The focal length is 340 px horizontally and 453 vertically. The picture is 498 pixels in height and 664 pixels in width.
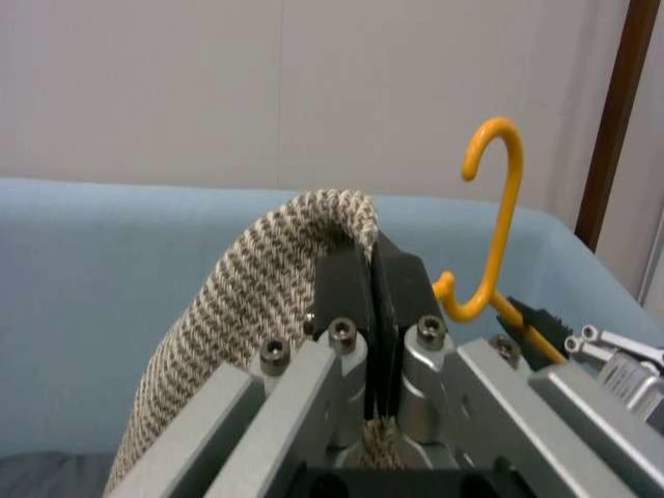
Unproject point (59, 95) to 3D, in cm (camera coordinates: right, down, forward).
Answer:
(-51.5, -22.2, 63.8)

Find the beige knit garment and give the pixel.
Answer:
(239,301)

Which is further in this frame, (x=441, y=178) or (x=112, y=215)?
(x=441, y=178)

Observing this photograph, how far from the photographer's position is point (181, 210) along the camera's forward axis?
23.89 inches

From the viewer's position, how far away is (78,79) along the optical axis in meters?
0.633

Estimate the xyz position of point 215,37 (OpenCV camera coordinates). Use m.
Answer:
(-0.220, -0.310, 0.649)

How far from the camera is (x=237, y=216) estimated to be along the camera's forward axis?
62.9 cm

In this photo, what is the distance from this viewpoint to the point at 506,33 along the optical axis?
74.1cm

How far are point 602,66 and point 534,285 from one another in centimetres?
42.3

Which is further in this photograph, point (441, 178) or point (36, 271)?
point (441, 178)

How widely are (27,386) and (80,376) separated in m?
0.091

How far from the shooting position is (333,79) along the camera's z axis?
0.712m

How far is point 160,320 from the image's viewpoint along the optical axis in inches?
24.92

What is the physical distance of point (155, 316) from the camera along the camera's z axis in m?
0.632

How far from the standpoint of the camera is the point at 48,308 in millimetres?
608

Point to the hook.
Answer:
(505, 208)

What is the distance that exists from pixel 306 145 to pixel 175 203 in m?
0.288

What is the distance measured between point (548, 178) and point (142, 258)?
94.9 cm
